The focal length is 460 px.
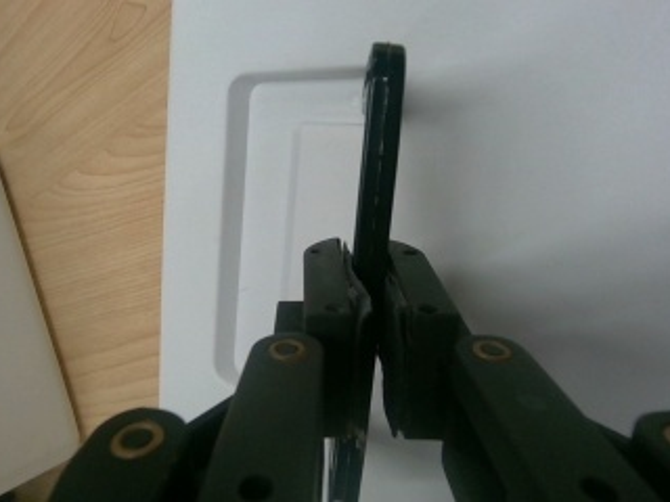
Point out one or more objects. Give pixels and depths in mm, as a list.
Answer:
- white lid (557, 189): 111 mm

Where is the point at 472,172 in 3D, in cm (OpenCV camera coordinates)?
(3.5, -2.0, 11.9)

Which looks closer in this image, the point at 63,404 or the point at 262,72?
the point at 262,72

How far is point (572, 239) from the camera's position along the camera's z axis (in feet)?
0.367

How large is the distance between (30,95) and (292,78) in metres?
0.219

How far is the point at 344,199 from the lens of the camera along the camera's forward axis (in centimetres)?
14.1

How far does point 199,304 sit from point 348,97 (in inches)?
3.70

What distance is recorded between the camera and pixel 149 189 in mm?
224

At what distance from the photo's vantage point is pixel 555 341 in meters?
0.118

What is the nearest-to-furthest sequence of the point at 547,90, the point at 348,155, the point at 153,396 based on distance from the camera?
the point at 547,90 → the point at 348,155 → the point at 153,396

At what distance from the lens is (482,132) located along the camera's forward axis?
0.116m

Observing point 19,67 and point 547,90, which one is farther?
point 19,67

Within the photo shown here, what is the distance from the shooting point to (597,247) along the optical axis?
110mm

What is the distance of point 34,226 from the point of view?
0.285 meters

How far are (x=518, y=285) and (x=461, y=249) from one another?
1.7cm

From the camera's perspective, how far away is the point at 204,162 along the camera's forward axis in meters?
0.164

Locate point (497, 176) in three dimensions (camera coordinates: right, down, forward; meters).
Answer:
(0.041, -0.019, 0.116)

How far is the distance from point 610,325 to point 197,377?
140mm
